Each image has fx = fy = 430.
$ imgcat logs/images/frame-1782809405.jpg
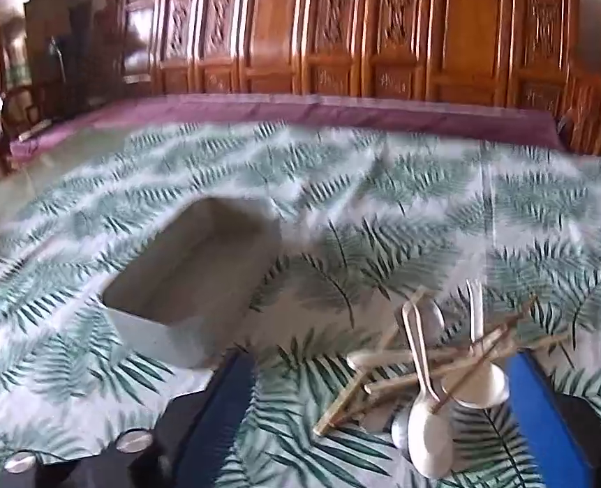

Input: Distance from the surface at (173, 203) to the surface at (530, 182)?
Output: My estimate is 544 mm.
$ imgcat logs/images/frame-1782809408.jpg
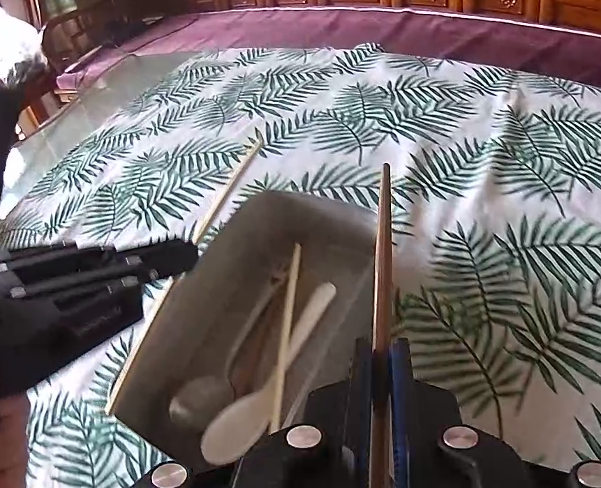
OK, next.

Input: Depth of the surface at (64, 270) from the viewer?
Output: I'd estimate 200 mm.
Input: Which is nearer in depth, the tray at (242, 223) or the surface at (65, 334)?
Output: I'd say the surface at (65, 334).
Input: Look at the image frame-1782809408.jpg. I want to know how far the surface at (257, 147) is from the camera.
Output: Somewhere near 485 mm.
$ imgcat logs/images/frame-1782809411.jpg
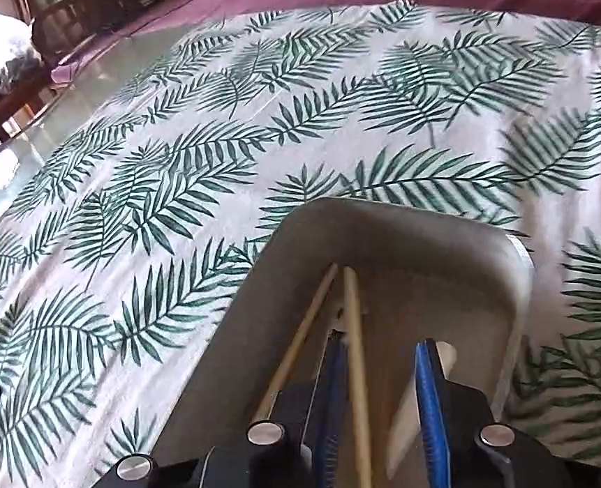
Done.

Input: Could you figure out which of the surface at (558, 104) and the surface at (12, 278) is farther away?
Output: the surface at (12, 278)
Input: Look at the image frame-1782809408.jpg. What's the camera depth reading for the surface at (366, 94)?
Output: That's 521 mm.
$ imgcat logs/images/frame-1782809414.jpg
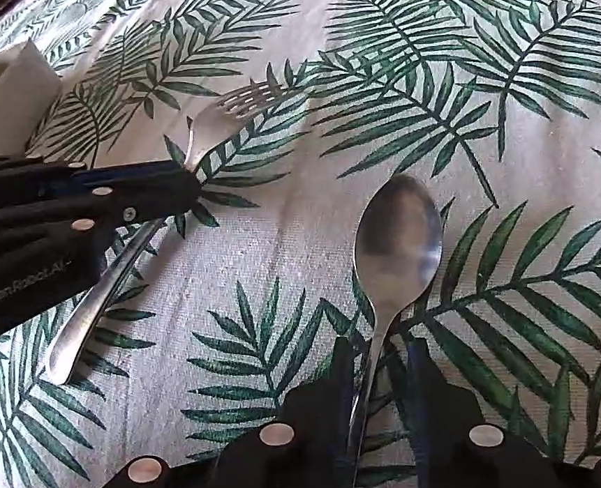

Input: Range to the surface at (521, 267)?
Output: Close to 127 mm.
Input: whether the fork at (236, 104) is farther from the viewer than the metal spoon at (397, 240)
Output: Yes
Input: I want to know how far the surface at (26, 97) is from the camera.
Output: About 267 mm from the camera.
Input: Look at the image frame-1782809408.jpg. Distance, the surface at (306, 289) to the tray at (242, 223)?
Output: Roughly 72 mm.
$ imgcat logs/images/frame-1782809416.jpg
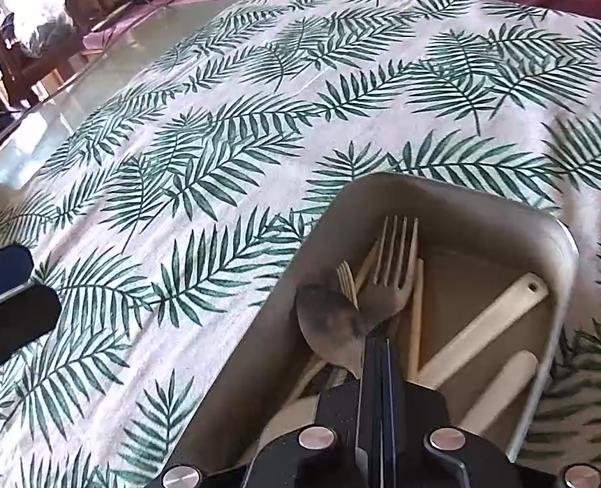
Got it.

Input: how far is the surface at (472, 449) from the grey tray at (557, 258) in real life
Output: Just about 136 mm.
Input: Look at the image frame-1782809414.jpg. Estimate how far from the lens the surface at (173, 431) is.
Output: Around 136 mm.
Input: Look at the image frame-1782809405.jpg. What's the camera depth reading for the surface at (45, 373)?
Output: About 369 mm from the camera.
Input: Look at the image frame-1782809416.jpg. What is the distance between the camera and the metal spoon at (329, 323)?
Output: Somewhere near 204 mm.
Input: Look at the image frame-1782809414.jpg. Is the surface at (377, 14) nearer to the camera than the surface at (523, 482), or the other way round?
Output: That would be the surface at (523, 482).
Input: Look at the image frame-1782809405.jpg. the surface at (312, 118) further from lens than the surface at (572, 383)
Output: Yes
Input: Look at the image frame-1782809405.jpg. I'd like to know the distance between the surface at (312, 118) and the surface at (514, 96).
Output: About 637 mm, straight-line.
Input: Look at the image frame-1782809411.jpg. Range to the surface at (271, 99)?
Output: 404 mm.
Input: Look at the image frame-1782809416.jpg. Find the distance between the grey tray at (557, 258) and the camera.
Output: 173 mm.
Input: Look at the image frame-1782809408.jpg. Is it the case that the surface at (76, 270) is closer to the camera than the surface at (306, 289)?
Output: Yes
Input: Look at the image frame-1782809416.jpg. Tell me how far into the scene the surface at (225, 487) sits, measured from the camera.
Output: Roughly 75 mm from the viewpoint.
